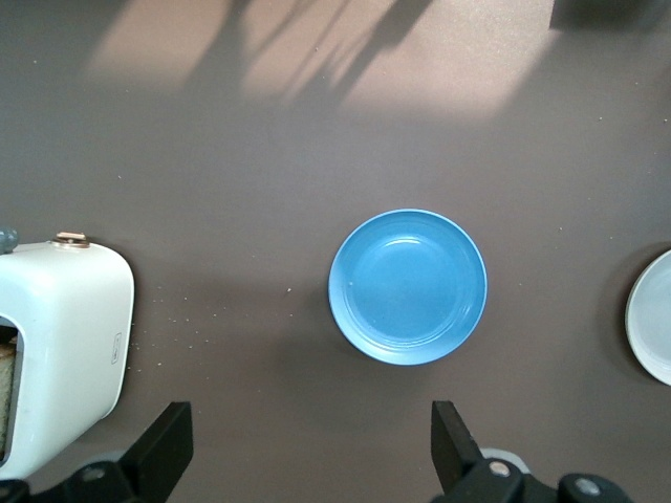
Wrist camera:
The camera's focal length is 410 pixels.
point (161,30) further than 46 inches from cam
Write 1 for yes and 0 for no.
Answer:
0
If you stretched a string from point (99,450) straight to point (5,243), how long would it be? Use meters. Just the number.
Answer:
0.323
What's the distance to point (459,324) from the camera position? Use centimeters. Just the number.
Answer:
51.9
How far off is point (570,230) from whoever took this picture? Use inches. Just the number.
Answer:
20.9
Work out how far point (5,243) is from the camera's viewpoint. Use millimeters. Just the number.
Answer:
372
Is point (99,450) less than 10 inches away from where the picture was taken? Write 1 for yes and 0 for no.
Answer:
0
